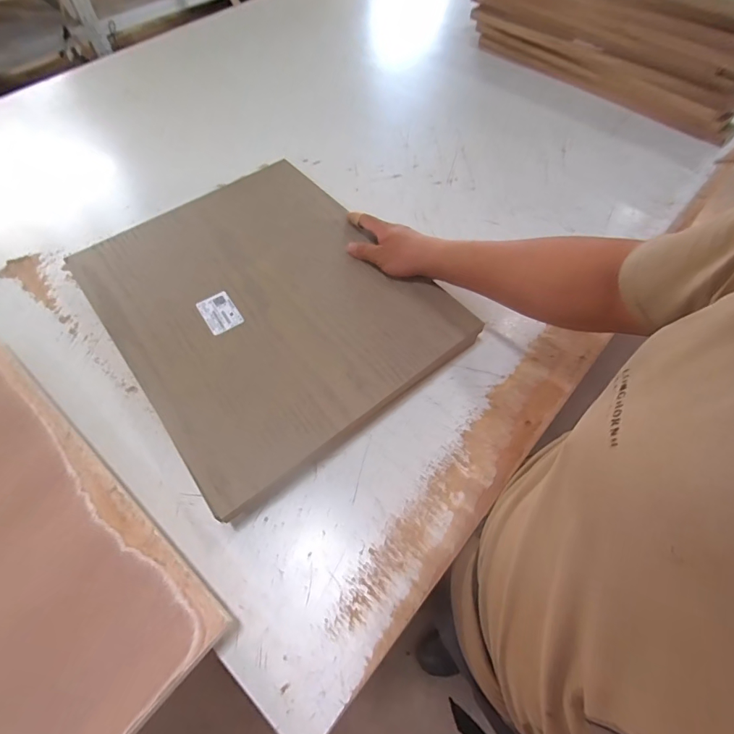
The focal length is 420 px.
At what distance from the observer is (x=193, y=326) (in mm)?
509

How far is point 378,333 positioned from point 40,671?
43.1cm

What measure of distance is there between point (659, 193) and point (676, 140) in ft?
0.523

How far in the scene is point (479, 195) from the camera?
674 mm

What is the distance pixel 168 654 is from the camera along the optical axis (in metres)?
0.344

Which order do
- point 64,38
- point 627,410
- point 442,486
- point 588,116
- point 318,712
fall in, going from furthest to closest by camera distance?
point 64,38 > point 588,116 > point 442,486 > point 318,712 > point 627,410

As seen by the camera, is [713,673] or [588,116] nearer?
[713,673]

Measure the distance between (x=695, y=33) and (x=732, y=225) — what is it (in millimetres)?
682

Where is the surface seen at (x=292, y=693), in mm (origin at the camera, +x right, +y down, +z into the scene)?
(-63, 276, 354)

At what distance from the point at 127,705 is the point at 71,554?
141 mm

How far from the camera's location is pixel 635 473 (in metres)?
0.218

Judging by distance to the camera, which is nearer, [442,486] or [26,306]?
[442,486]

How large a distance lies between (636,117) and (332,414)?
2.661 ft

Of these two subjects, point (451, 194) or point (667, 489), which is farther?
point (451, 194)

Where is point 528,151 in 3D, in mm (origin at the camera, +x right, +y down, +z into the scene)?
(282, -377, 733)

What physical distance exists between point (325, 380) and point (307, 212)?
0.933 ft

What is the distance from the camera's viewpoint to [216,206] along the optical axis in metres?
0.617

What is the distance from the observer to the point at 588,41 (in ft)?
2.531

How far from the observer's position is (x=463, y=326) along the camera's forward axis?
506mm

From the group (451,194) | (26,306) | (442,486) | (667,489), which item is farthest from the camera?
(451,194)

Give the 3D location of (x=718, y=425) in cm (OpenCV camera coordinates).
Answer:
(16.1, 2.7, 19.1)

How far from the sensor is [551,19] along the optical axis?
2.556 feet

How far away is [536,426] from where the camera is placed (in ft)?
1.572
